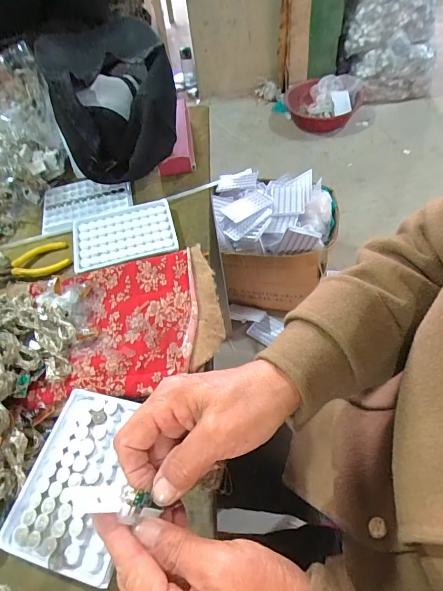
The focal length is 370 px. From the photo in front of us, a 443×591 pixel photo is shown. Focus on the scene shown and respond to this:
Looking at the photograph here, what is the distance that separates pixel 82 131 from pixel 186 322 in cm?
29.0

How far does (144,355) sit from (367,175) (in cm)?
149.4

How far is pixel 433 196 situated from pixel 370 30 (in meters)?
0.750

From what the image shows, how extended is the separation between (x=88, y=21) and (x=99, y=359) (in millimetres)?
744

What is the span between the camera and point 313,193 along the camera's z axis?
1012 mm

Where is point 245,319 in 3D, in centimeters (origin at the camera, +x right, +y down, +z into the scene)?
(7.5, 7.5, 116.3)

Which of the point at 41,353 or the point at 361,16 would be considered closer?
the point at 41,353

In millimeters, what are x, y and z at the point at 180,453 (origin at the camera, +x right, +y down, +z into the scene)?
(-25, 96, 224)

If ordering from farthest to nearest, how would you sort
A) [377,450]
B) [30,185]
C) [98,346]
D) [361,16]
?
[361,16] > [30,185] > [98,346] > [377,450]

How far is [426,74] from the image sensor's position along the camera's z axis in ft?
5.394

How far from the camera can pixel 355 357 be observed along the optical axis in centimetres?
26.4

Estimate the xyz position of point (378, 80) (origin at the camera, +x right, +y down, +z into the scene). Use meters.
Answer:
(0.713, -0.973, 1.683)

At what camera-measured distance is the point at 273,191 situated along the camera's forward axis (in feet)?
3.454

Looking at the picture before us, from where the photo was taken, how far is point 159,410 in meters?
0.233

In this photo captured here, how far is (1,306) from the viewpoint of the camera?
15.57 inches

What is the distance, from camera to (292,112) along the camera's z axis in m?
1.804

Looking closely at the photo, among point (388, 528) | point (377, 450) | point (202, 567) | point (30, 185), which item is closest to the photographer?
point (202, 567)

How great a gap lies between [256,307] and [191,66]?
150.6 cm

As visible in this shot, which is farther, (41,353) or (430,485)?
(41,353)

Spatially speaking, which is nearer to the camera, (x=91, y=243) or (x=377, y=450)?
(x=377, y=450)

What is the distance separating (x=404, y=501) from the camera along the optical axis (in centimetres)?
22.5

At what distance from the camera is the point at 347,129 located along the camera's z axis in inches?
65.18

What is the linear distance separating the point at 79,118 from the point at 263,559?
1.625 ft
